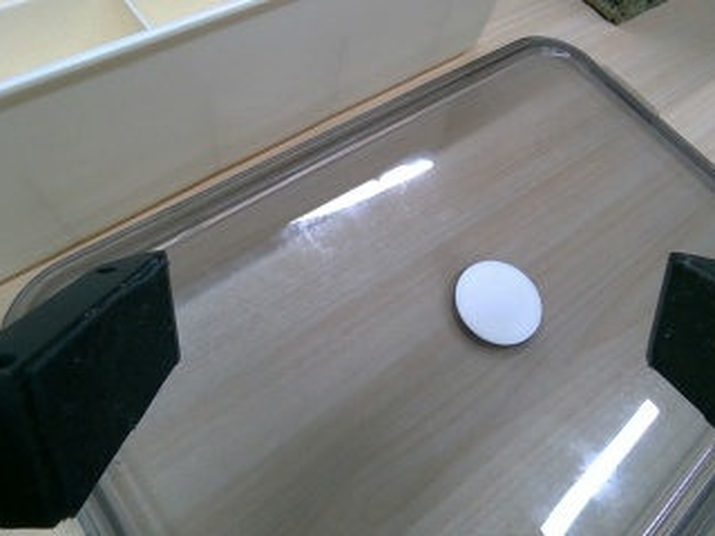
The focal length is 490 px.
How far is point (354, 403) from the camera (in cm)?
16.9
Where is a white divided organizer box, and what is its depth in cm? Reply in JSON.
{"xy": [186, 144], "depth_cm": 16.9}
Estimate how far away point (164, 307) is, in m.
0.084
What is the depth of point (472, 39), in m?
0.247
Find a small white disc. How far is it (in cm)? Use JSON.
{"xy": [499, 302], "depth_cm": 19.0}
